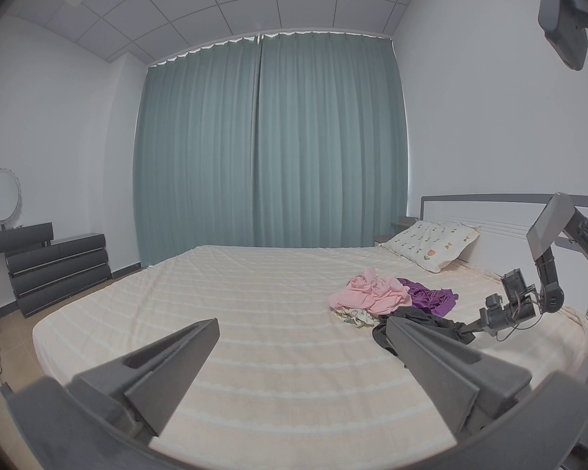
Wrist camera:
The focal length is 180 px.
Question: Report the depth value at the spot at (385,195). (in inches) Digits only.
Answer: 69.6

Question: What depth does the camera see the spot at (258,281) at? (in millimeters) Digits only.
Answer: 863

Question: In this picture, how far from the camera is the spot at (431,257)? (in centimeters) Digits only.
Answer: 88.6

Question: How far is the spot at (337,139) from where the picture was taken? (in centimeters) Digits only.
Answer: 168.3

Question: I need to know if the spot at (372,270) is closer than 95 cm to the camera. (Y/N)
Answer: Y

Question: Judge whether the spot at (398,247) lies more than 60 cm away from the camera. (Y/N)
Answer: Y

